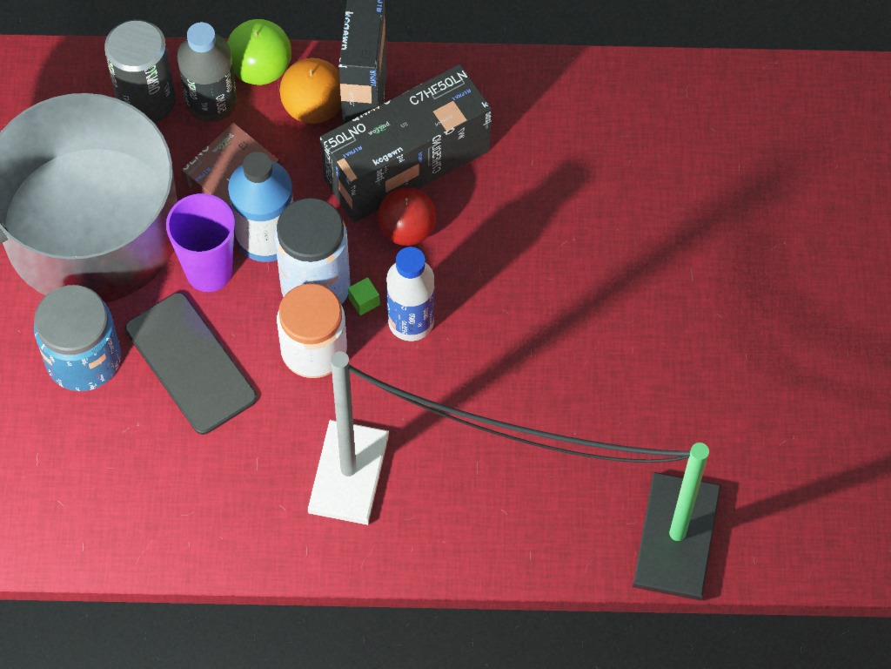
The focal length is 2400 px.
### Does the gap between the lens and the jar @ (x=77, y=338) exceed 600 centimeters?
nope

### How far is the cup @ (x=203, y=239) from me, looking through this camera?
261 centimeters

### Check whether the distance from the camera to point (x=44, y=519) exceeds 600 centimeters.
nope

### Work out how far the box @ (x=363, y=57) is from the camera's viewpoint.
254 centimeters

